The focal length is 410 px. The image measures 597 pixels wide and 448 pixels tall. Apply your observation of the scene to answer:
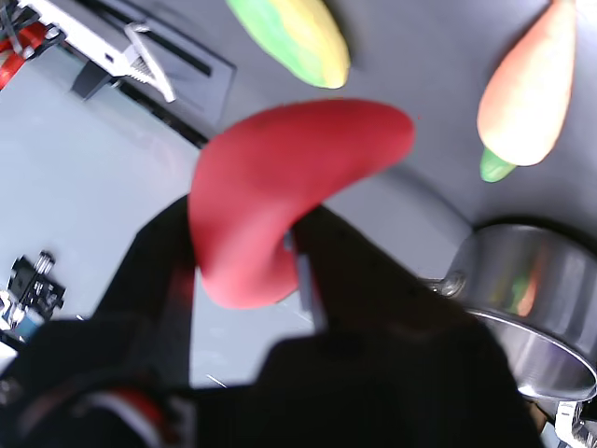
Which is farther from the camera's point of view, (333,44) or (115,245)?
(115,245)

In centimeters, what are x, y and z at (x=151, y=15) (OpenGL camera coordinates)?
(-15.0, 23.2, -36.8)

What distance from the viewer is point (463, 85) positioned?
9.24 inches

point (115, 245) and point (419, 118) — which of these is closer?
point (419, 118)

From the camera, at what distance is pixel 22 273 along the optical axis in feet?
1.472

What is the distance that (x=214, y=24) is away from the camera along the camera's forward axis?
0.335 m

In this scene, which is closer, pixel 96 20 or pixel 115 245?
pixel 96 20

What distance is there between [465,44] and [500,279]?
174mm

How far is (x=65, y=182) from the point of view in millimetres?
494

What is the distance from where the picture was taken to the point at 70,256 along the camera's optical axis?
0.487 meters

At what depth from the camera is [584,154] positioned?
0.203m

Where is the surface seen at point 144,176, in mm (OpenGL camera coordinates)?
(-207, 71, -546)

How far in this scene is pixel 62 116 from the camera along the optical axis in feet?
1.636

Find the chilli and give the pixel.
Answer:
(288, 177)

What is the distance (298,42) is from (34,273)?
45.5 centimetres

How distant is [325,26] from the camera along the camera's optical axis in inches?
9.13

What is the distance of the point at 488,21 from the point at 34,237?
56.3 centimetres

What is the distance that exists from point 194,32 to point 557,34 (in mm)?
335
